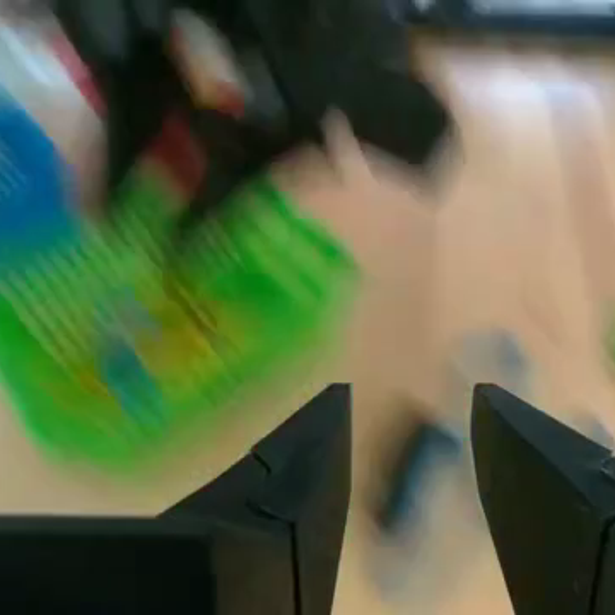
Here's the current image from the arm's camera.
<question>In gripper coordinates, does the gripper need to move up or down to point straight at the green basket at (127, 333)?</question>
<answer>down</answer>
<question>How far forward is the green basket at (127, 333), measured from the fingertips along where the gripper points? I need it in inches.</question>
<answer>6.2</answer>
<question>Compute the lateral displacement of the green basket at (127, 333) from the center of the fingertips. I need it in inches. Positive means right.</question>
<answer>-4.9</answer>
